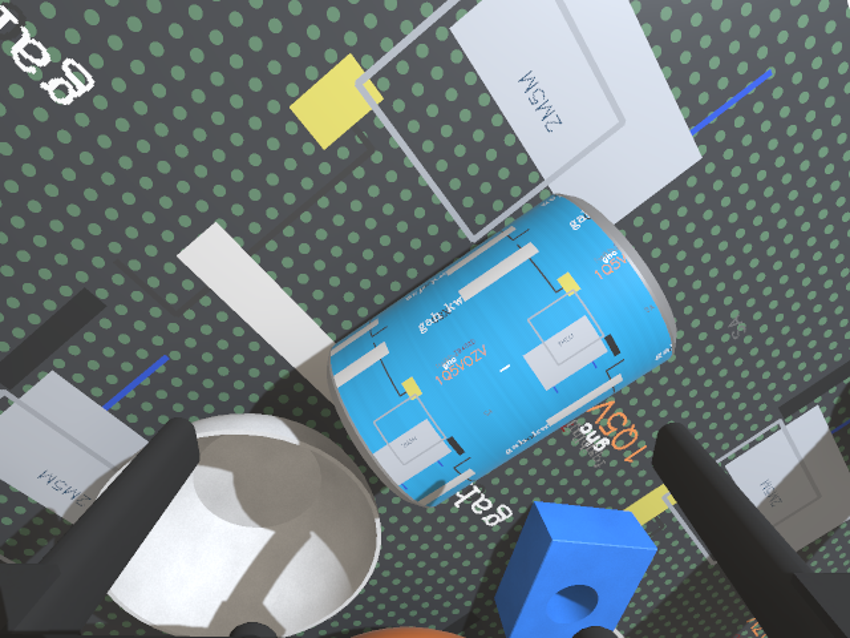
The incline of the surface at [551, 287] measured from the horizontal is 39°.
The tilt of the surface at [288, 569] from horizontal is 51°.
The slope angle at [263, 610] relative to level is 70°.
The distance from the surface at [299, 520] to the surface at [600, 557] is 0.158m.
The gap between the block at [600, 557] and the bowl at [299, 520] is 0.091m.
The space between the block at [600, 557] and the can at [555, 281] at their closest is 0.080m.
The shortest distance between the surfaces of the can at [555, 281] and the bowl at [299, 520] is 0.018m.
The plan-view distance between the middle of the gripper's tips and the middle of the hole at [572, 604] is 0.201m.
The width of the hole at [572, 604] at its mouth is 0.030m.
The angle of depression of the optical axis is 66°.
